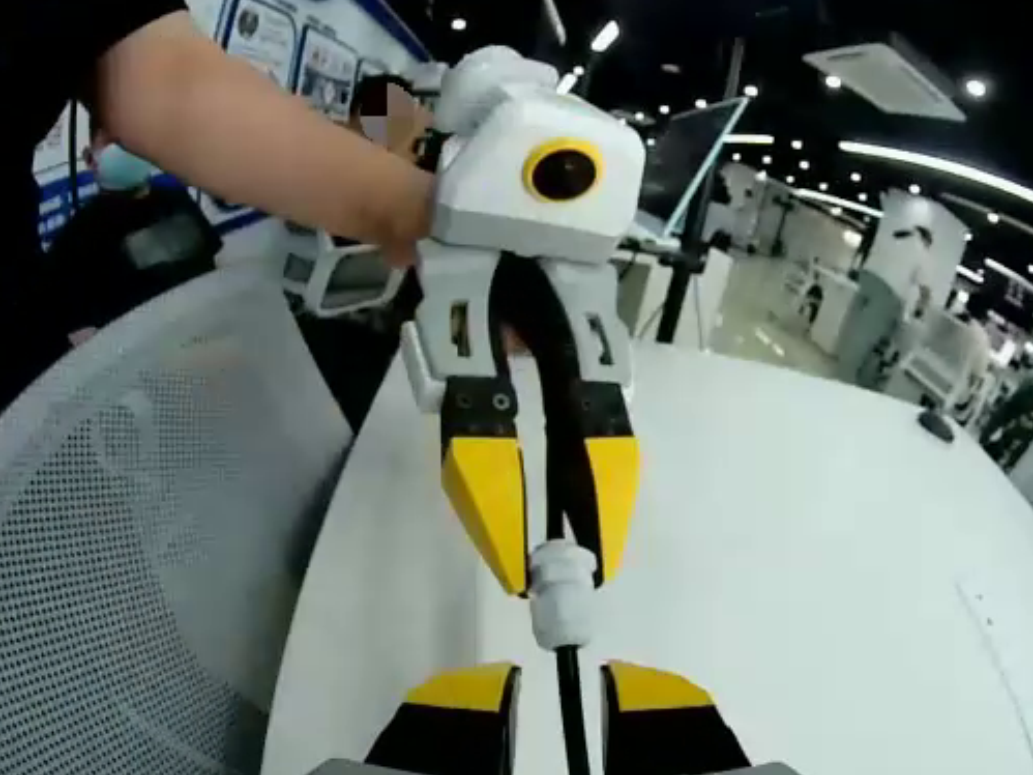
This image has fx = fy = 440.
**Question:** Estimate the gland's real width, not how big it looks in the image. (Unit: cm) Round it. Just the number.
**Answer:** 2

